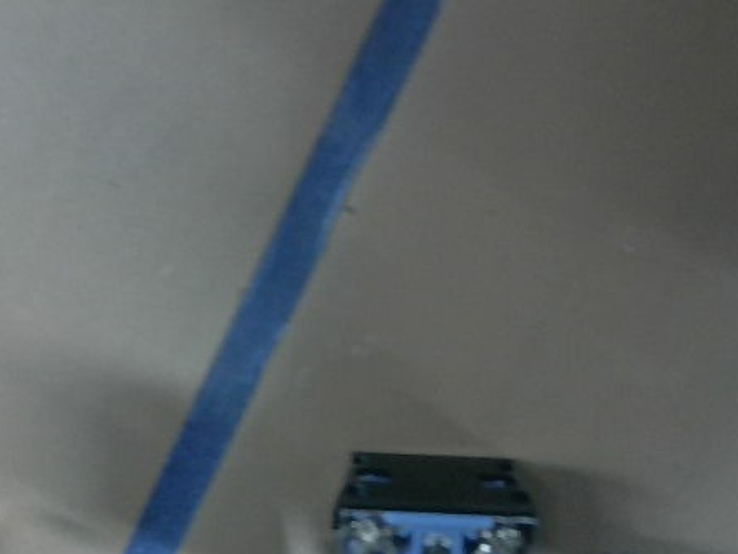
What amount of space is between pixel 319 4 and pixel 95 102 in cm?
4.6

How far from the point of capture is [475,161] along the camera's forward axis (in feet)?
0.485

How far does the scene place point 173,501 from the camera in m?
0.158

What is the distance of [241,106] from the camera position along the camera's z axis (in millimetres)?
148

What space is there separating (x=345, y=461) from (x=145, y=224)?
0.203 ft

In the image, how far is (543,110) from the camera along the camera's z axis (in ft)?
0.480

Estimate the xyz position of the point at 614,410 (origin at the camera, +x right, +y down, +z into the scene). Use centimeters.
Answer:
(4.9, 2.7, 15.3)

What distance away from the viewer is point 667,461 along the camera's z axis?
154 mm

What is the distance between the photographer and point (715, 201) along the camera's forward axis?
148mm

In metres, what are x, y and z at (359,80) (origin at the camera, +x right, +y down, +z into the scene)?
(-0.002, -0.037, 0.147)

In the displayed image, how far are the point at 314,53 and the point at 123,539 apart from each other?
0.347 ft

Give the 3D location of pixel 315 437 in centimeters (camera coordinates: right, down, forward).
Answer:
(-1.1, 3.3, 15.5)

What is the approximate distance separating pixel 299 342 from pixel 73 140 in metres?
0.058

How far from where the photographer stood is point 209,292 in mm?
152

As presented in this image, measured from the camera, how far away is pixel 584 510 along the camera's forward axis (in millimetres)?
156

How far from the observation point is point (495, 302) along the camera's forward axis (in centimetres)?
15.1

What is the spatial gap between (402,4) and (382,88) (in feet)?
0.051

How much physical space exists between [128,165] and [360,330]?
55 millimetres
